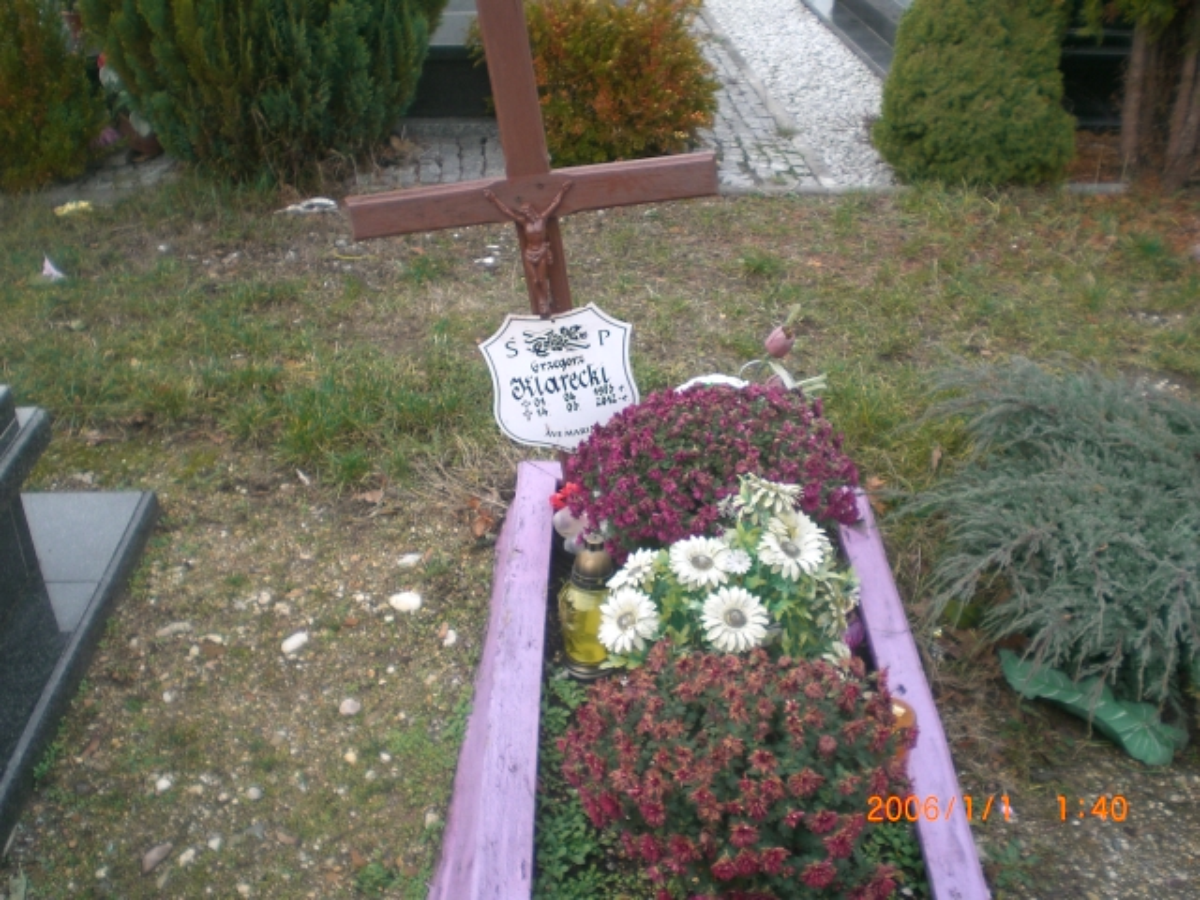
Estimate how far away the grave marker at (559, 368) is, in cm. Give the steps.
Opposite edges: (478, 348), (630, 348)
Actual size parallel to the image plane ≈ 31.5 cm
Size in the image = 630 - 478 = 152 px
Focal length ≈ 1320 px
Distance = focal length * actual size / size in the image = 1320 * 31.5 / 152 = 273.6 cm
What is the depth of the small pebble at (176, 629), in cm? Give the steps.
Opposite edges: (156, 633), (192, 626)
Actual size parallel to the image plane ≈ 7.0 cm
Size in the image = sqrt((192 - 156)^2 + (633 - 626)^2) = 37 px
Distance = focal length * actual size / size in the image = 1320 * 7.0 / 37 = 249.7 cm
